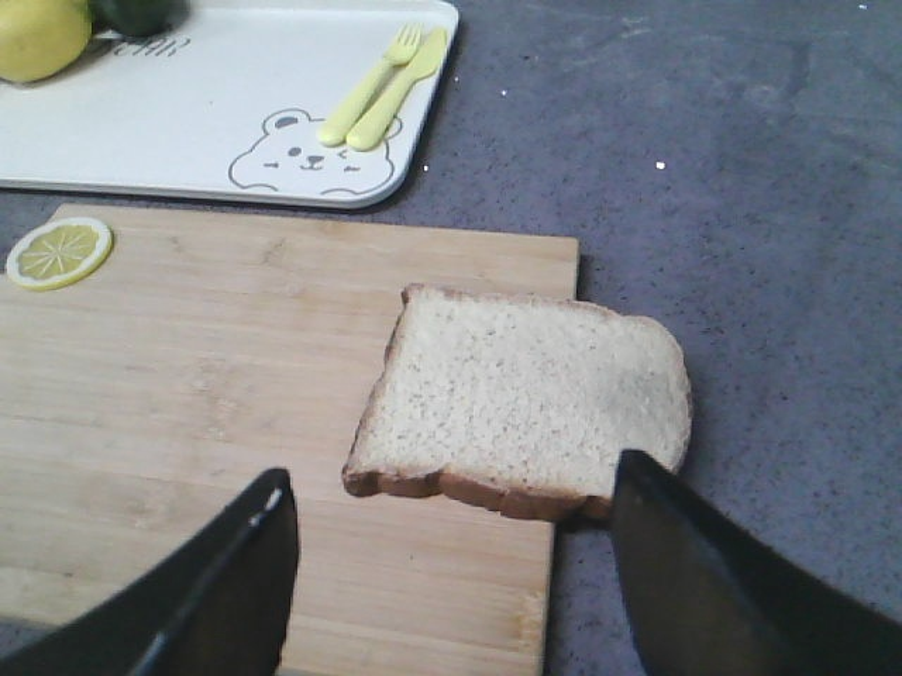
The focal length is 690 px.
the bread lateral side vs the fingertips:
Right.
forward reach from the fingertips to the bread:
7 in.
